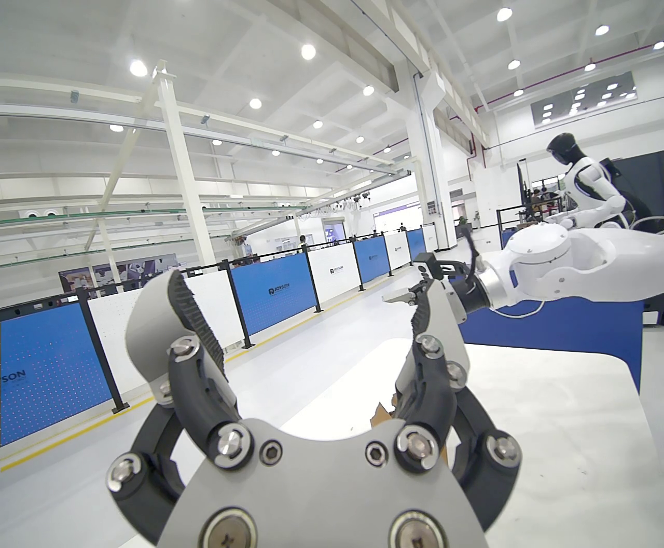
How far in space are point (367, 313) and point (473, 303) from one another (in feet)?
10.25

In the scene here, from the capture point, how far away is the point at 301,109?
6.54 m

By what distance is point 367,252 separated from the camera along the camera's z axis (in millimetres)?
5162

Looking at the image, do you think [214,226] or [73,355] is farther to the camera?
[214,226]

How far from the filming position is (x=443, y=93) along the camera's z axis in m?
6.34

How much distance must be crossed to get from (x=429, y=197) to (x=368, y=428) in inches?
311.08

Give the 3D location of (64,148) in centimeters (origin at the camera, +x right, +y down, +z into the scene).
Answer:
(-530.4, -269.6, 462.1)

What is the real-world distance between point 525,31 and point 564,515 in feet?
33.52

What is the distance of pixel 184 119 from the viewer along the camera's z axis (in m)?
3.86

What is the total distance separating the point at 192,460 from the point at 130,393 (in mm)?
1274

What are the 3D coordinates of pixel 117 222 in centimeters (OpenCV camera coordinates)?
(-562.3, -157.4, 652.7)

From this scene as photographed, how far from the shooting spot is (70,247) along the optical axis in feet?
20.98

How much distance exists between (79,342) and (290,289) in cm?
235.8

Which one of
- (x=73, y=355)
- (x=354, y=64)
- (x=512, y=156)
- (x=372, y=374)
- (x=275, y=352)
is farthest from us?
(x=512, y=156)

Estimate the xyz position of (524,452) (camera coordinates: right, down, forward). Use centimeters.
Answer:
(30.8, 26.4, 35.3)

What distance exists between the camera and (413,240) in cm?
660.6

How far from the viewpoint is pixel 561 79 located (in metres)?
7.23

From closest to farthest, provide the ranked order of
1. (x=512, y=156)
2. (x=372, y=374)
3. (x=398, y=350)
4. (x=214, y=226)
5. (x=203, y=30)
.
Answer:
1. (x=372, y=374)
2. (x=398, y=350)
3. (x=203, y=30)
4. (x=214, y=226)
5. (x=512, y=156)

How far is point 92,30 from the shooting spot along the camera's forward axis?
10.234 ft

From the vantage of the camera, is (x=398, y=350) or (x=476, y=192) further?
(x=476, y=192)

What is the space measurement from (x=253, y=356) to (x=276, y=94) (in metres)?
6.13

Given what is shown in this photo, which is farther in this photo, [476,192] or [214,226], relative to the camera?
[476,192]

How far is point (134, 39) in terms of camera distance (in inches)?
139.14
